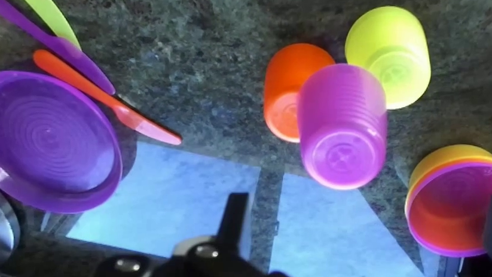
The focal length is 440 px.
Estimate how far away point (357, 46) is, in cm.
38.1
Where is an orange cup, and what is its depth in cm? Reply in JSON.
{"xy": [286, 84], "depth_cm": 37.3}
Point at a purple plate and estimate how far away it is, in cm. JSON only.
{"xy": [41, 141], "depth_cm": 51.4}
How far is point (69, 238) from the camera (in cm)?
61.0
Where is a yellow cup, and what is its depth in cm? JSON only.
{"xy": [385, 42], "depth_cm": 35.0}
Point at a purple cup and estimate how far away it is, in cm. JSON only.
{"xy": [342, 119], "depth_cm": 28.7}
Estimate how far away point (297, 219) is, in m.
0.551
